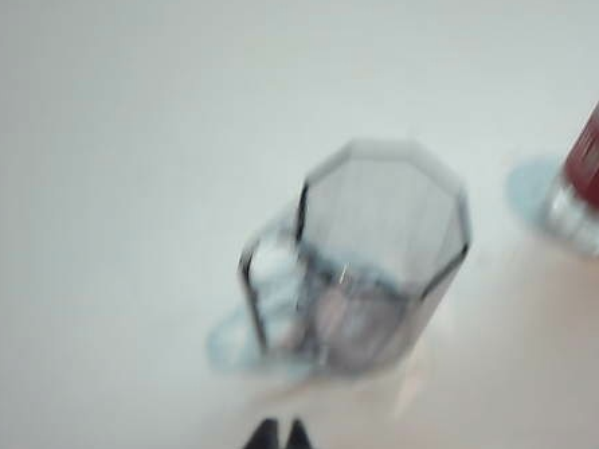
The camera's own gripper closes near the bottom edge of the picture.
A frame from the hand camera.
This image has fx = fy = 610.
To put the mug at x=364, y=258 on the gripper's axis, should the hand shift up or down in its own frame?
down

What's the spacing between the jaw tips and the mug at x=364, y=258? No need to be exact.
28 centimeters

